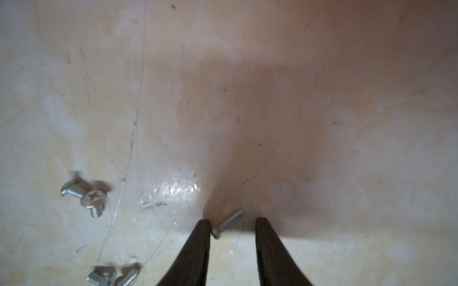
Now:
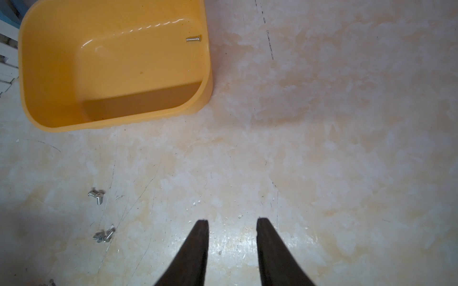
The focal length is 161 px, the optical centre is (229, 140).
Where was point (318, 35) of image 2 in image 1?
out of view
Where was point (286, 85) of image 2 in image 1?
out of view
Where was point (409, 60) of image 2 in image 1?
out of view
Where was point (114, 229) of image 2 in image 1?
[140, 266]
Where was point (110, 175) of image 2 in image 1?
[124, 148]
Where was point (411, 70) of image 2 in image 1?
out of view
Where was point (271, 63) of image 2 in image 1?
out of view
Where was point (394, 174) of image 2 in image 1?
out of view
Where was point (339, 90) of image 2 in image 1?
out of view
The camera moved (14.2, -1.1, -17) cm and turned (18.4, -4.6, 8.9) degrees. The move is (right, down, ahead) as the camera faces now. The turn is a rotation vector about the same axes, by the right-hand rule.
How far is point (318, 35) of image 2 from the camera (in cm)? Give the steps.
In image 1: out of view, so can't triangulate
Depth by eye ≈ 23.2 cm
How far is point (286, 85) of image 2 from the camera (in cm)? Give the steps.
In image 1: out of view, so can't triangulate
Depth by eye ≈ 23.4 cm
